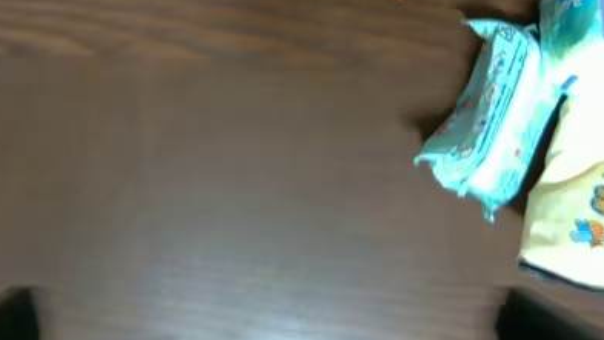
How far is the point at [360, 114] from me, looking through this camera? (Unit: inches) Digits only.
13.0
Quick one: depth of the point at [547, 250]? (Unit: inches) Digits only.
12.3
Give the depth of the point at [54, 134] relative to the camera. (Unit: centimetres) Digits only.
31.8
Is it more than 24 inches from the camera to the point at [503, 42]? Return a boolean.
false
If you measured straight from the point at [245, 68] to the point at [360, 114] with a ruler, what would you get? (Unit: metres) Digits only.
0.081
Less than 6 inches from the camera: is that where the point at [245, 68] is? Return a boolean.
false
